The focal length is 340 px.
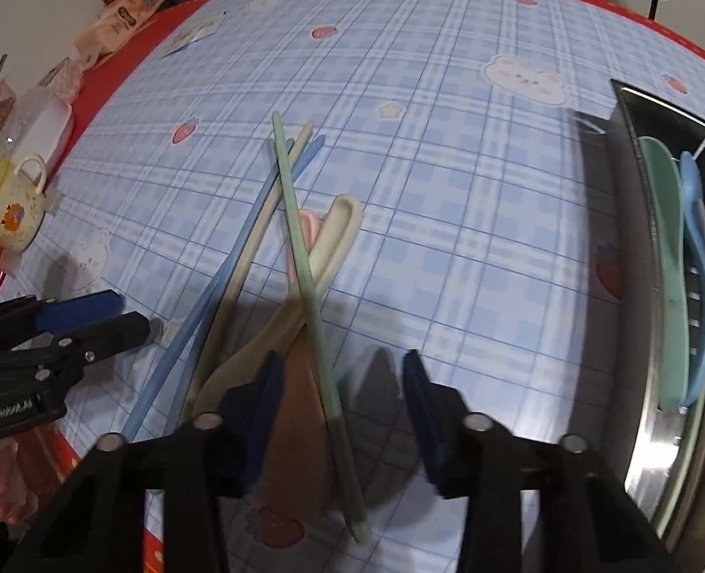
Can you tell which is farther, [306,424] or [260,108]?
[260,108]

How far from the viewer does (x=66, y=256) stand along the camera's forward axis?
0.229m

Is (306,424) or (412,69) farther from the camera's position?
(412,69)

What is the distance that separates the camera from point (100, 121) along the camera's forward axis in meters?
0.307

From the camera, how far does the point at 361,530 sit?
0.395 feet

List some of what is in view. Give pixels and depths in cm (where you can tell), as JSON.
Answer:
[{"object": "plastic tub", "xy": [35, 128]}, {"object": "beige chopstick", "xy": [255, 246], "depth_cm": 18.2}, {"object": "yellow mug", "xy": [10, 205]}, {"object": "pink spoon", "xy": [299, 400], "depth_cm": 13.6}, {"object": "beige spoon", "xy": [327, 246], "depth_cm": 15.5}, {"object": "green spoon", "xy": [665, 257]}]

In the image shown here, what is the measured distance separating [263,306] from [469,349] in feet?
0.336

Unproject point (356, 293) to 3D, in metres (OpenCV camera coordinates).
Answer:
(0.002, 0.003, 0.161)

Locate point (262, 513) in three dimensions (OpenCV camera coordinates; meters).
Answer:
(-0.042, 0.111, 0.133)

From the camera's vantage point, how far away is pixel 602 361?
4.89 inches

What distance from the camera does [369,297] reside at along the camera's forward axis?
0.524 ft

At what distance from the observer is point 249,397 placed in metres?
0.090

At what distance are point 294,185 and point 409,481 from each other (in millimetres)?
168

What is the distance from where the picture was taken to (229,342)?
0.166 m

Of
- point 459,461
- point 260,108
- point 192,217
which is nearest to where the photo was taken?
point 459,461

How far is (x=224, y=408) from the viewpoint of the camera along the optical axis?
0.086 m

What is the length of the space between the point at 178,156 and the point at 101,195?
9.7cm

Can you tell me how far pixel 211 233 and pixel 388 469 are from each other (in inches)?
6.45
